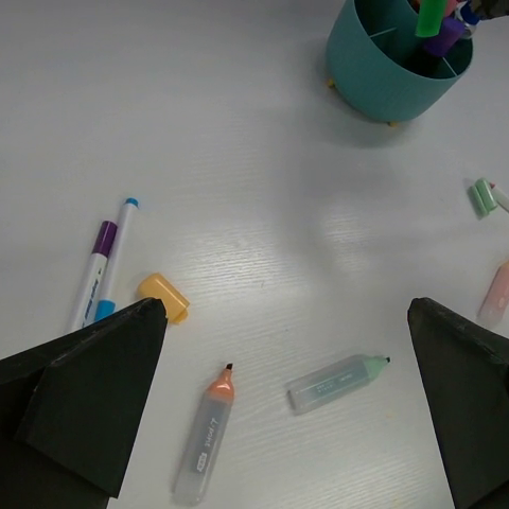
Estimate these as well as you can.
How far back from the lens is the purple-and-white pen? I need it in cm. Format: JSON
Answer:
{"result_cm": 31.6}
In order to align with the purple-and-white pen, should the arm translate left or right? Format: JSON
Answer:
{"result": "left"}
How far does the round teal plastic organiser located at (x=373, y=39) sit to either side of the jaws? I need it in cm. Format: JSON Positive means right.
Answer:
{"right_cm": 7.8}
